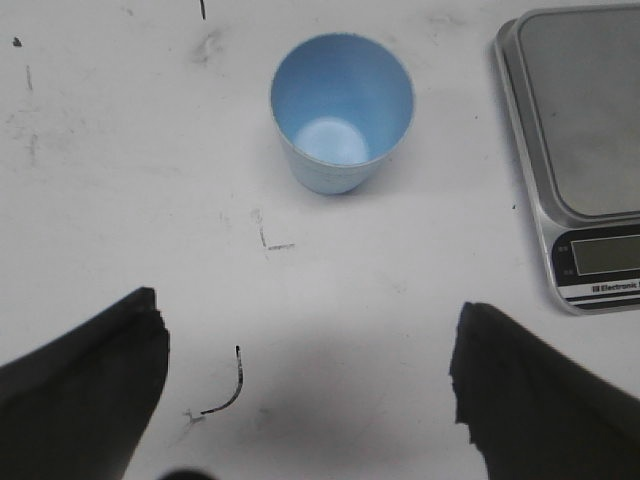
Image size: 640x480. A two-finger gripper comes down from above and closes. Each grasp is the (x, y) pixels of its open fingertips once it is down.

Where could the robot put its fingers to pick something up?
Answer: [[262, 104], [412, 138]]

